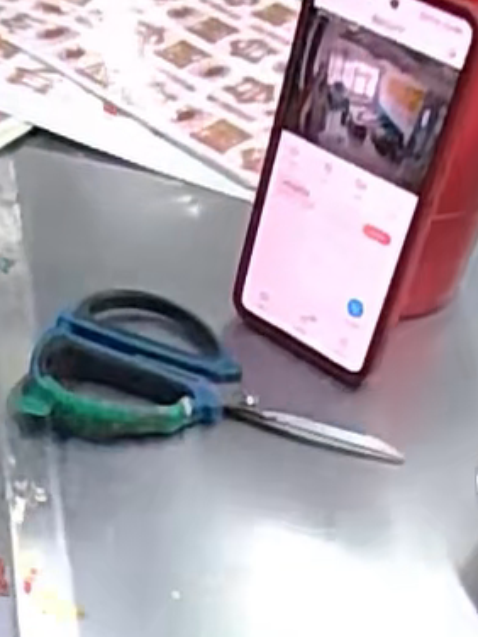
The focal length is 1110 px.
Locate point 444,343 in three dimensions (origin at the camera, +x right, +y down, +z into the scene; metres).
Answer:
(0.102, 0.013, 0.550)

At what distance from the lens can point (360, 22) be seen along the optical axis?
477mm

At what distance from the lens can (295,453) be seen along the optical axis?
0.481 meters

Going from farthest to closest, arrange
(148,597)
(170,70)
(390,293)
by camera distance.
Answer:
(170,70) > (390,293) > (148,597)

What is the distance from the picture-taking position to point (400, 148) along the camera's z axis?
1.544 ft

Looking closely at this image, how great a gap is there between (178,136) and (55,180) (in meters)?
0.077

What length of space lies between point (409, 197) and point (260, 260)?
82mm

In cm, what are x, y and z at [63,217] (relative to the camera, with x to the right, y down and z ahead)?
(-10.4, -5.9, 67.3)

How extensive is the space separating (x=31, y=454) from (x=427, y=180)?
0.200 metres

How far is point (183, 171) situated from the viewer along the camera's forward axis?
649 mm

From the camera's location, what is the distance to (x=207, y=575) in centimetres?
42.5

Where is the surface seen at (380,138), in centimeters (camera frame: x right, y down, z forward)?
(5.9, -7.4, 47.5)

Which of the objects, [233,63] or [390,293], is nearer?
[390,293]

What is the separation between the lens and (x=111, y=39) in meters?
0.752

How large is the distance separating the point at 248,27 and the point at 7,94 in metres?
0.209

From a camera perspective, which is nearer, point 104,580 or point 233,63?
point 104,580

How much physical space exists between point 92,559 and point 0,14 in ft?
1.488

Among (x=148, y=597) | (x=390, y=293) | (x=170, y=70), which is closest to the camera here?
(x=148, y=597)

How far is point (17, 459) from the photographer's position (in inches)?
18.03

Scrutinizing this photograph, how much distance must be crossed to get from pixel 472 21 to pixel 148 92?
0.295 meters

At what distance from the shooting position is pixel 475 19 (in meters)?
0.443

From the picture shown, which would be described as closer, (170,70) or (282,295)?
(282,295)

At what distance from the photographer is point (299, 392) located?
1.670 ft
